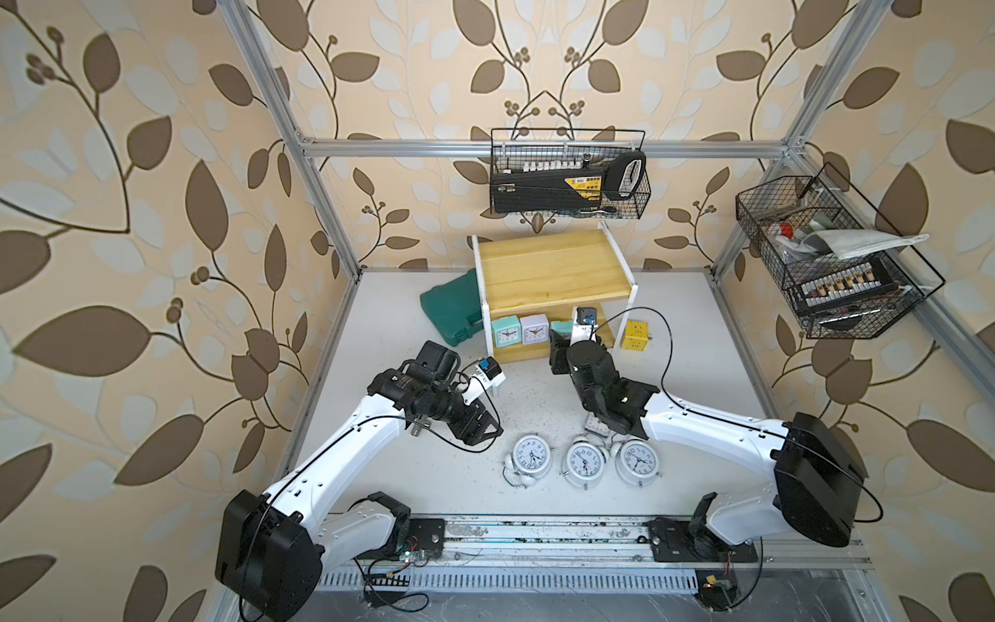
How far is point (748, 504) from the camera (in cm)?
55.5
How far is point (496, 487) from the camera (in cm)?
82.6
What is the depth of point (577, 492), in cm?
81.1
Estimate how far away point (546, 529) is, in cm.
76.9
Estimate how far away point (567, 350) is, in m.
0.632
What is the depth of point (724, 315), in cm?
113.6
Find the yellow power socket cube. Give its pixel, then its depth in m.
(636, 336), 1.002 m
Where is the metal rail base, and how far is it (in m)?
(577, 554), 0.744 m
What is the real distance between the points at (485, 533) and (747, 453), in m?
0.532
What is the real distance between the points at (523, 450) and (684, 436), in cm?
39.5
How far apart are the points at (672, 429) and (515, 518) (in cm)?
41.7
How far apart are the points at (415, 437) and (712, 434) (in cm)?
63.6
